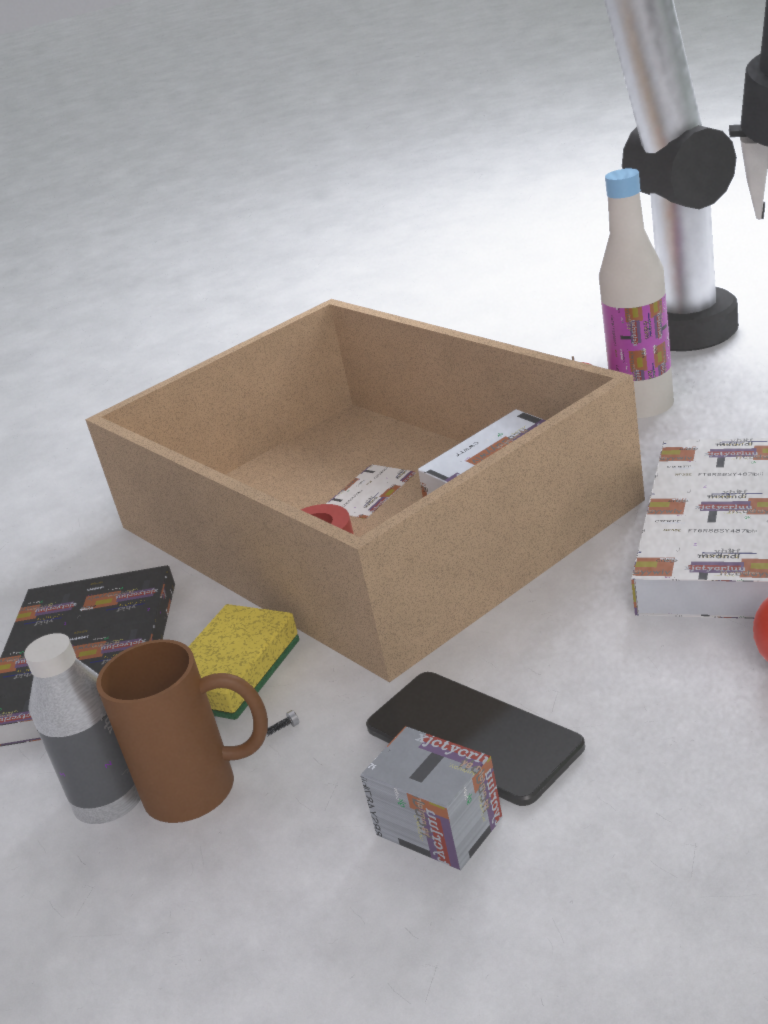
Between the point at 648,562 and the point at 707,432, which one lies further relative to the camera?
the point at 707,432

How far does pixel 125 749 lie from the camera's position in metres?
0.812

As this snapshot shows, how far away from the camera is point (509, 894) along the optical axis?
0.728m

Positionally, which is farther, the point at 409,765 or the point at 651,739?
the point at 651,739

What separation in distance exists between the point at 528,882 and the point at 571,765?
0.101 m

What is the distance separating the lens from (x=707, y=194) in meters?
1.222

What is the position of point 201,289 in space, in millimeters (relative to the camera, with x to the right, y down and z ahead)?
(-261, -319, 1766)

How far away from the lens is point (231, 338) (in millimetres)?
1580

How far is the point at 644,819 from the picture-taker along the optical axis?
0.758 meters

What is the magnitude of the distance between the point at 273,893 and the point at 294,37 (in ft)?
10.236

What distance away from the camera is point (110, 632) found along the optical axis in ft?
3.318

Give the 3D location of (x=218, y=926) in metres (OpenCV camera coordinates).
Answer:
(-0.101, 0.252, 0.750)

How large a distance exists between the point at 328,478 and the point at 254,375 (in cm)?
13.5

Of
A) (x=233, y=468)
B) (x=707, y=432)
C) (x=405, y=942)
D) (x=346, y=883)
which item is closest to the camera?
(x=405, y=942)

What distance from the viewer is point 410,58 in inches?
114.00

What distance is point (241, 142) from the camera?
8.183 feet

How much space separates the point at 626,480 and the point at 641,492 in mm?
27
